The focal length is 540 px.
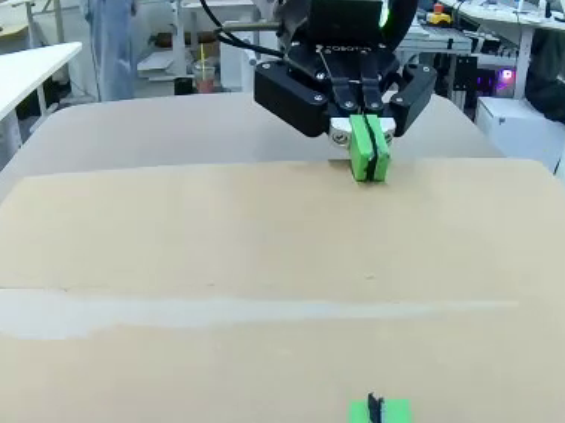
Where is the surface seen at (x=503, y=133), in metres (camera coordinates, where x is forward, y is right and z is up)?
(1.884, 0.811, 0.306)

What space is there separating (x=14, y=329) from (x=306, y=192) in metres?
0.168

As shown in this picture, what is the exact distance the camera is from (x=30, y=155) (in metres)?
0.613

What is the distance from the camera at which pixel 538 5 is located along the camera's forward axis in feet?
6.608

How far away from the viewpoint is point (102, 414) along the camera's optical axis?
0.507 ft

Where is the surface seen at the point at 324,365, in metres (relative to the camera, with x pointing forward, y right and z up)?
(0.177, 0.014, -0.052)

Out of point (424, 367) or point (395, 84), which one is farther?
point (395, 84)

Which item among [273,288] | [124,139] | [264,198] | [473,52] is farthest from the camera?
[473,52]

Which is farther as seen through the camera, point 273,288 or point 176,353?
point 273,288

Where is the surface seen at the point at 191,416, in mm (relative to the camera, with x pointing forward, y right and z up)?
(154, -28, -61)

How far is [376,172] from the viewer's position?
1.003 ft

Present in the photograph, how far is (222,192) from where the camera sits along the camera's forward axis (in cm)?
29.7

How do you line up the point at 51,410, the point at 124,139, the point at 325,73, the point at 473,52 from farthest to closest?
1. the point at 473,52
2. the point at 124,139
3. the point at 325,73
4. the point at 51,410

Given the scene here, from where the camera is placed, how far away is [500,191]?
0.989 ft

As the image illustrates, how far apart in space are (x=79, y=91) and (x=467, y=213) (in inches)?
147.64

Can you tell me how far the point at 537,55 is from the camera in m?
2.221

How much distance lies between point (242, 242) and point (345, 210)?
0.195ft

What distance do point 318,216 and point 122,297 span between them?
0.109 metres

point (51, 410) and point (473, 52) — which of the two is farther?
point (473, 52)

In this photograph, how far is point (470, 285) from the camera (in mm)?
219

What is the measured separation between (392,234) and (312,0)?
18.1 centimetres

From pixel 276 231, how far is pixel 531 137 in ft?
6.248

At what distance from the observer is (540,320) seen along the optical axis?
0.618 feet
